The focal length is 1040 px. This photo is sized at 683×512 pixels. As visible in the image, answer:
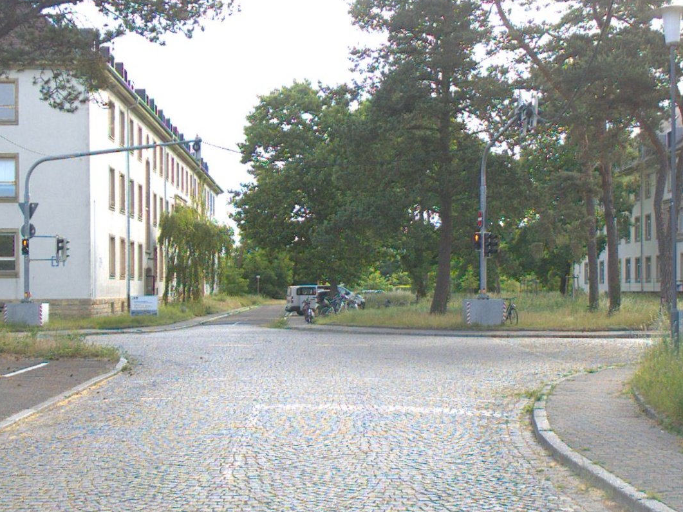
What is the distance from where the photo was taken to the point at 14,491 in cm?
811

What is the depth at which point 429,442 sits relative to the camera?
10679mm

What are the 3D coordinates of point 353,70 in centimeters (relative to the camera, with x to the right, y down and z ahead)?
(50, -788, 4649)

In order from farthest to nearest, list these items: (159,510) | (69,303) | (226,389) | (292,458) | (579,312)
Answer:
1. (69,303)
2. (579,312)
3. (226,389)
4. (292,458)
5. (159,510)

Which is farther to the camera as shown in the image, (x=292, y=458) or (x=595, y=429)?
(x=595, y=429)

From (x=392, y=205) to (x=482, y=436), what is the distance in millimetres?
31829

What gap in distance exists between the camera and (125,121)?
59092 mm

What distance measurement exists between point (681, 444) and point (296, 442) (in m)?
3.70

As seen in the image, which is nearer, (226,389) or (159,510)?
(159,510)

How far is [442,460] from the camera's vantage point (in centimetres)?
961

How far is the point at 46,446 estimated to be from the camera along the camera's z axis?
10676 millimetres

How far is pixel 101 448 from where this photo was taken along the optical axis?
33.6 feet

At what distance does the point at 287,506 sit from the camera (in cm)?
730

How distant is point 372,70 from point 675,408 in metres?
37.0

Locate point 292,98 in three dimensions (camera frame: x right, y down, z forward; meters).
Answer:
(-2.79, -8.50, 59.03)

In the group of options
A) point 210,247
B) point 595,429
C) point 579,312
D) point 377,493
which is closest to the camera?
point 377,493

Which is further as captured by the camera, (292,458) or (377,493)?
(292,458)

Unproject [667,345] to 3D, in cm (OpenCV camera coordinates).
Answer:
(489, 127, 1561)

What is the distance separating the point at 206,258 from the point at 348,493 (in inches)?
2433

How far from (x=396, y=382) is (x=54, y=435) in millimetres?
7165

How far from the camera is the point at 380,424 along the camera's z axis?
38.7 ft

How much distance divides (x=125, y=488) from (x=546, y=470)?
370 cm

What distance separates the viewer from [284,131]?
58.6 m
